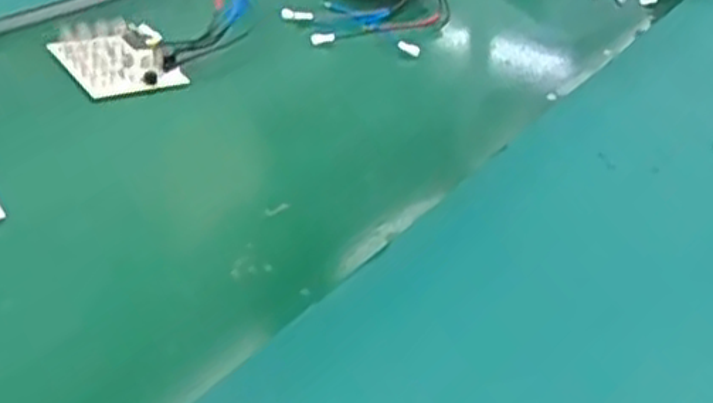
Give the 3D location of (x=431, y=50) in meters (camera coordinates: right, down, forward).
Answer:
(0.079, -0.159, 0.975)

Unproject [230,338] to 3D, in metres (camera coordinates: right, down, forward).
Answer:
(-0.077, 0.084, 0.579)

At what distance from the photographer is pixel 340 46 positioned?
966 mm

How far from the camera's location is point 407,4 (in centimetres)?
107.2

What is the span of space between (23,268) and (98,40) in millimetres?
345

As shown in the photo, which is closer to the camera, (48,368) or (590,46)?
(48,368)

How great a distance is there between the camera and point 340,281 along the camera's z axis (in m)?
0.61

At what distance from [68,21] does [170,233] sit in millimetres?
353

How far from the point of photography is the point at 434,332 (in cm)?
62.5

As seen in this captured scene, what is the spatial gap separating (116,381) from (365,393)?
160 mm

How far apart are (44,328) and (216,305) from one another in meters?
0.10

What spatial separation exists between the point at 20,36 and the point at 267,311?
0.44 meters

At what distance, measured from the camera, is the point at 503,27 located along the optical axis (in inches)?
49.56

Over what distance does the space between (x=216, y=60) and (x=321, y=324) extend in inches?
15.21

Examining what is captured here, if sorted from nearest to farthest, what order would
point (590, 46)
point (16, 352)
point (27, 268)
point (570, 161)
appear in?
1. point (16, 352)
2. point (27, 268)
3. point (570, 161)
4. point (590, 46)

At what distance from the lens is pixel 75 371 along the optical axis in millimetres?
542

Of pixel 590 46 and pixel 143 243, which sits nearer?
pixel 143 243

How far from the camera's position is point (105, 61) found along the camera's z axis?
0.85 m

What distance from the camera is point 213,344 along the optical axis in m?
0.57

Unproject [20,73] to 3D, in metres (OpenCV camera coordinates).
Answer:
(-0.295, -0.113, 0.833)

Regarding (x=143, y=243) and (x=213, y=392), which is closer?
(x=213, y=392)

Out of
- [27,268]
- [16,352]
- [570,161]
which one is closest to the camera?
[16,352]

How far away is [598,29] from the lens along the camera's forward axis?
3.881 ft
